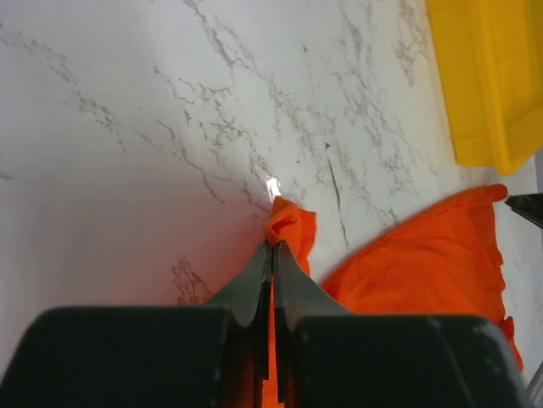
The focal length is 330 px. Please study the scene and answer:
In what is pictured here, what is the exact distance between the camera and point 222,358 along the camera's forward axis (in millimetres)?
38

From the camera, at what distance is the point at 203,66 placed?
0.226 m

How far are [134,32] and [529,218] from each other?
0.477 meters

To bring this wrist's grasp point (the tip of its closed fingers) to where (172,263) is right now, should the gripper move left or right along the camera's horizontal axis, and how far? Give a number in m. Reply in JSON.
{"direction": "left", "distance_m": 0.066}

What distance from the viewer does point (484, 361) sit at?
31 millimetres

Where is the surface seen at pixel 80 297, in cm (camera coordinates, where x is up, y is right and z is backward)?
(-5.2, -11.1, -18.6)

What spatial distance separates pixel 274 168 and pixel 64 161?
0.462ft

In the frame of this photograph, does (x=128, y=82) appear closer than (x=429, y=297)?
Yes

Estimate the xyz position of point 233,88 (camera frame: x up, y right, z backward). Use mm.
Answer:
(84, -31, -240)

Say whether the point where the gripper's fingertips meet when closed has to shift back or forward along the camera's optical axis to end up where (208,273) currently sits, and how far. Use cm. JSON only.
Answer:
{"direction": "forward", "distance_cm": 8.2}

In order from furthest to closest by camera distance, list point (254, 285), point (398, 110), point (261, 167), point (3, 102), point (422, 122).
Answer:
point (422, 122) > point (398, 110) > point (261, 167) > point (3, 102) > point (254, 285)

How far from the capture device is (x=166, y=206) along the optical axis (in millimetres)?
214

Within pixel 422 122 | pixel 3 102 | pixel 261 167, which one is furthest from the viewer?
pixel 422 122

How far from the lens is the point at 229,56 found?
0.237 metres

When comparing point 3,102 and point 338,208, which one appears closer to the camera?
point 3,102

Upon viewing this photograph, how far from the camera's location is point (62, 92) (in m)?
0.179

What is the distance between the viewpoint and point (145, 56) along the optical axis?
0.203 meters

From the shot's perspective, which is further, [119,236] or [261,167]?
[261,167]

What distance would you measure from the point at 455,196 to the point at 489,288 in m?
0.172

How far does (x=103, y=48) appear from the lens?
7.47 inches

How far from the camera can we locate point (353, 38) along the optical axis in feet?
1.023

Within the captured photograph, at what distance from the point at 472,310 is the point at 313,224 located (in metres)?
0.332

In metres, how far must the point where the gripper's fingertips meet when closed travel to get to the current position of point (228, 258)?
0.099

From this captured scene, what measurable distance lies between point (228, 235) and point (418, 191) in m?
0.247

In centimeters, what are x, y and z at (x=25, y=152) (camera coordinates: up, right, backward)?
(2.7, -13.0, -17.0)

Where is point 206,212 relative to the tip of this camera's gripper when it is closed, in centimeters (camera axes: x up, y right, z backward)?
(1.4, -4.6, -8.0)

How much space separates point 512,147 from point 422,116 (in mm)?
147
